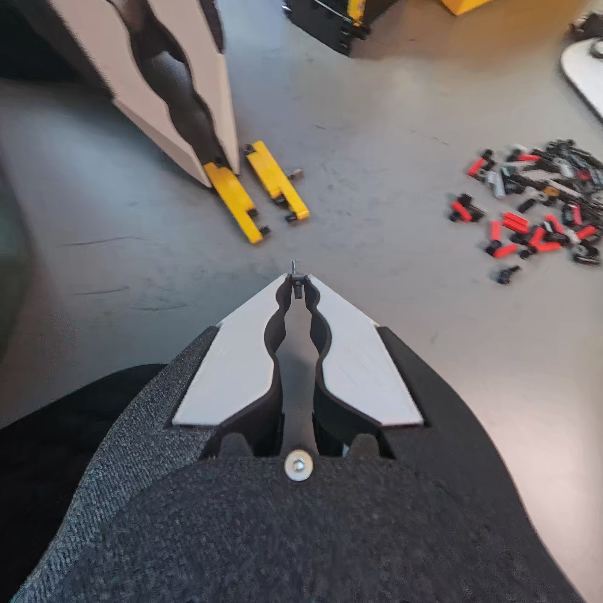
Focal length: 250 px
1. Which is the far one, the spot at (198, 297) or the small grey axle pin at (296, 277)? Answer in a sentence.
Ranking the spot at (198, 297) and the small grey axle pin at (296, 277) by depth, the farther comes out as the spot at (198, 297).
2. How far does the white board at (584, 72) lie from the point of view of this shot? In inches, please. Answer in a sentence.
Seen from the camera, the white board at (584, 72) lies at a depth of 8.5 in.
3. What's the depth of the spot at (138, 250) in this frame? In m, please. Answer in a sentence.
Looking through the camera, the spot at (138, 250) is about 0.174 m away.
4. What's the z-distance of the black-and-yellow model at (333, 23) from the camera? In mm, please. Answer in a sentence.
Relative to the camera, the black-and-yellow model at (333, 23) sits at a depth of 208 mm.
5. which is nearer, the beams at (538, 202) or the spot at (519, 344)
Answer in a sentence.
Of the spot at (519, 344) and the beams at (538, 202), the one nearer the lens is the spot at (519, 344).
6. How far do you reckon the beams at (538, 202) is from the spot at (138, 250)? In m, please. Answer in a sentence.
The segment joining the beams at (538, 202) and the spot at (138, 250) has a length of 0.290 m.
